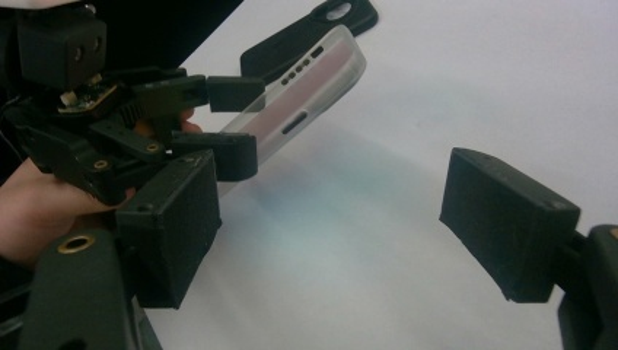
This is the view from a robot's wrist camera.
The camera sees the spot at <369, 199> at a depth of 22.2 cm.
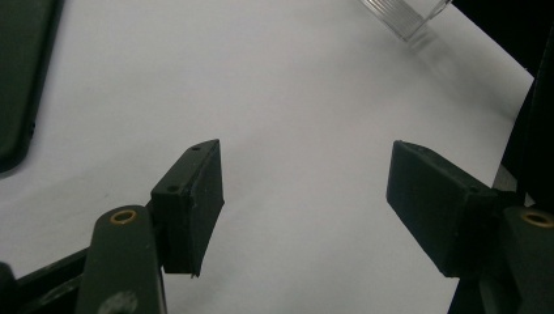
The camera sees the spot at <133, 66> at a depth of 18.2 cm.
